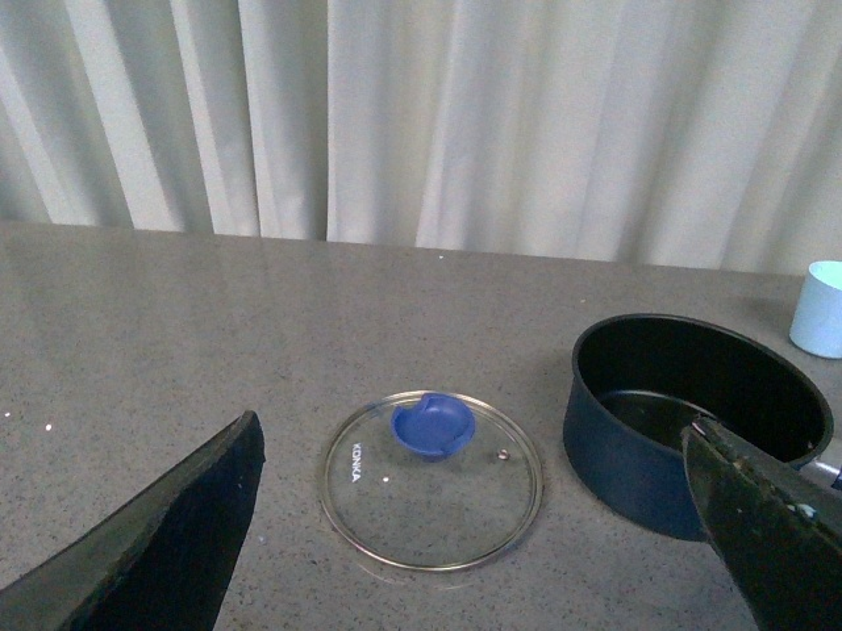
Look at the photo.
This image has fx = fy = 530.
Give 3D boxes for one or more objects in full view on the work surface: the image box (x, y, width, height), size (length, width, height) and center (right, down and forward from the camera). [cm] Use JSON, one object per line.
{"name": "glass pot lid", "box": [320, 390, 222, 181], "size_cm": [16.3, 15.7, 5.5], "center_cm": [0.8, 9.6, 38.7]}

